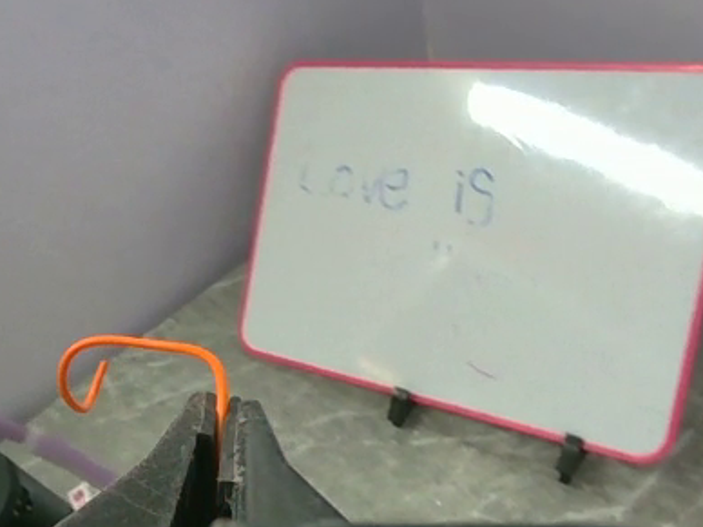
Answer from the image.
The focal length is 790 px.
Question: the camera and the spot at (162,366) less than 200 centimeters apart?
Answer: yes

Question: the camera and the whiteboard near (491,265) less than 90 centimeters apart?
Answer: yes

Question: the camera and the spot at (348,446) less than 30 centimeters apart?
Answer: no

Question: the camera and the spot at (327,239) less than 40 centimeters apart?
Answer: no

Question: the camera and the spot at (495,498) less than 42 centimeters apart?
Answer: no

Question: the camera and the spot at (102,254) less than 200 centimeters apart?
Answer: yes

